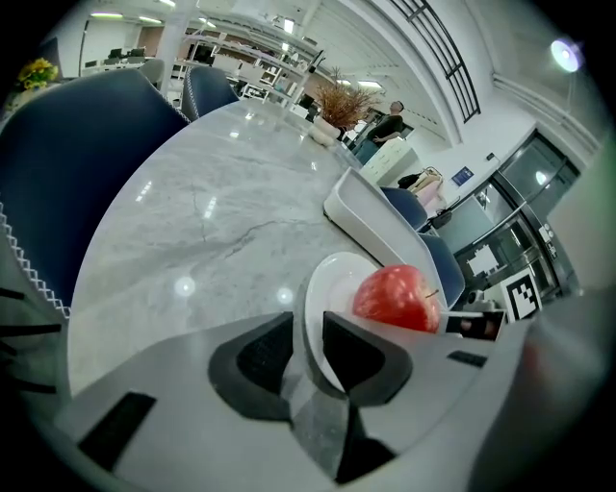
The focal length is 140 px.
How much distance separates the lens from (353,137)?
4.634m

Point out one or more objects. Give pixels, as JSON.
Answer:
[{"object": "apple", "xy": [397, 298]}]

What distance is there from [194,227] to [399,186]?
372.4 centimetres

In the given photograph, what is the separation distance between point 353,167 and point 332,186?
1.145ft

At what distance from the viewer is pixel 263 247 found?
0.132 metres

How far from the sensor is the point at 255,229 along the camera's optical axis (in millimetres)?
138

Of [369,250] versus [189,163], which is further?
[369,250]

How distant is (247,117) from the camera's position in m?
0.298

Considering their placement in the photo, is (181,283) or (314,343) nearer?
(181,283)

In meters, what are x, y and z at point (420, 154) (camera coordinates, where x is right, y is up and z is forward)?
(2.892, 2.330, 2.845)

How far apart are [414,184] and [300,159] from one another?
3.354 meters

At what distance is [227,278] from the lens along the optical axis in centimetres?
10.2

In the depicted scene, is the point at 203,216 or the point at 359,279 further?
the point at 359,279

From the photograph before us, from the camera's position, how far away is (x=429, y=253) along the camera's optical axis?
1.328 feet

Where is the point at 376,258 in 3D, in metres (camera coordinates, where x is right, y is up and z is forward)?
(0.112, -0.024, 0.222)

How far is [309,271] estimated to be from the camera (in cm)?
14.6

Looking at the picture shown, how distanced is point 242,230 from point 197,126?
0.233 m

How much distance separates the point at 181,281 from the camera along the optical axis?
0.082 m
